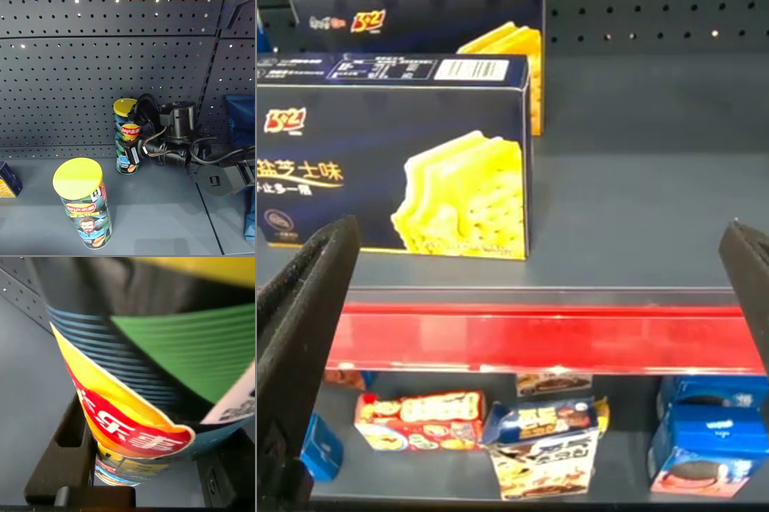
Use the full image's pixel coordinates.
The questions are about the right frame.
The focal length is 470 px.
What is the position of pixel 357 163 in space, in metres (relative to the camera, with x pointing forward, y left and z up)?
(0.227, 0.077, 0.046)

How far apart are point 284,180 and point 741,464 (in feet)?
1.64

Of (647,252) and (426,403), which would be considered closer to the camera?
(647,252)

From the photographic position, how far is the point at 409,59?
215 millimetres

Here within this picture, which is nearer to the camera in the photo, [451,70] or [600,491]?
[451,70]

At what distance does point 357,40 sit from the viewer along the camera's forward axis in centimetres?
30.1

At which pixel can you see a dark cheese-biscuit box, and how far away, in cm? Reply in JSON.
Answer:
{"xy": [382, 157], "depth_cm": 22.3}

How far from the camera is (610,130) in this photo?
354mm

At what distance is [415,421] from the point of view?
54.5 cm

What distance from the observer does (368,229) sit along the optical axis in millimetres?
260

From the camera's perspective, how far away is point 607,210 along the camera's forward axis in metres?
0.29

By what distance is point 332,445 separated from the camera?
1.899ft

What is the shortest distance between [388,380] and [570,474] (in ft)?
0.86

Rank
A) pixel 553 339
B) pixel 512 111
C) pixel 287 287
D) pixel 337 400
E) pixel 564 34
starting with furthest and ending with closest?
pixel 337 400, pixel 564 34, pixel 553 339, pixel 512 111, pixel 287 287

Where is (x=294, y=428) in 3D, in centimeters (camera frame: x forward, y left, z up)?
(8.3, 4.0, -3.2)

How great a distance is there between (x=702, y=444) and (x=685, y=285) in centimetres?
30.3

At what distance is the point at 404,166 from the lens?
0.23m

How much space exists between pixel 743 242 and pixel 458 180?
146mm
